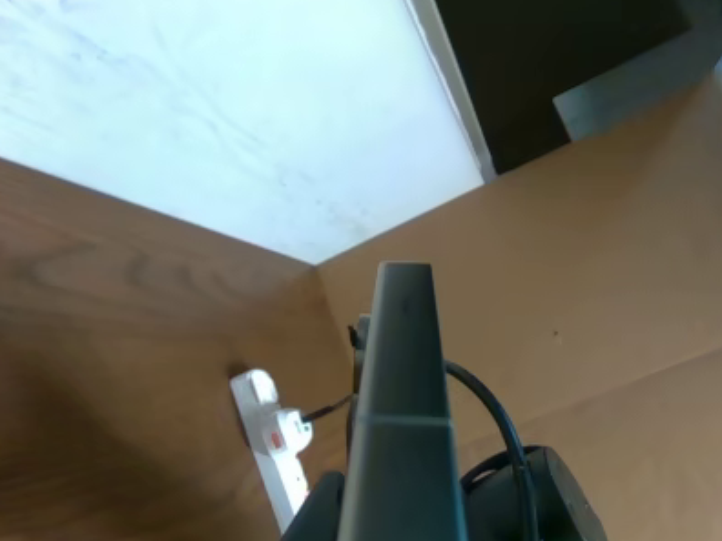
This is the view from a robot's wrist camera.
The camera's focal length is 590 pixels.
Prompt: Is the brown cardboard wall at 680,330 or is the surface at 48,399 the farther one from the camera?
Response: The brown cardboard wall at 680,330.

Prompt: The surface at 717,148 closer than 50 centimetres to the lens? Reply YES or NO.
Response: NO.

Prompt: How far does the surface at 597,427 lie from the point of view of this shot?
Response: 91.6 centimetres.

Prompt: Say the depth of the surface at 593,157.
Response: 97.5 centimetres.

Prompt: How far into the scene is the surface at 190,150, counting from the camera?
Response: 60.6 centimetres.

